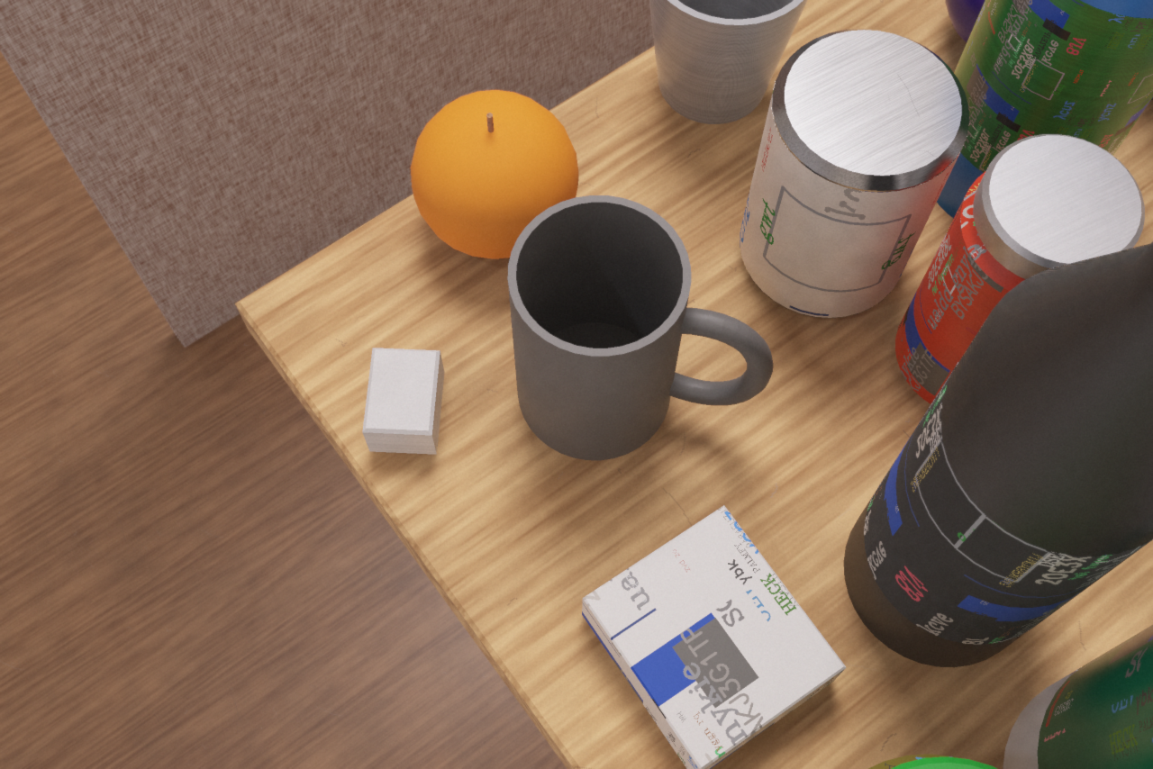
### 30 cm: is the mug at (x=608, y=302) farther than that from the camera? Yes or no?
yes

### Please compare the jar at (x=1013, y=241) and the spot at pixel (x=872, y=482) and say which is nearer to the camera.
jar at (x=1013, y=241)

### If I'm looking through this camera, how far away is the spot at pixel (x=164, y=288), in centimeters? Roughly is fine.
116

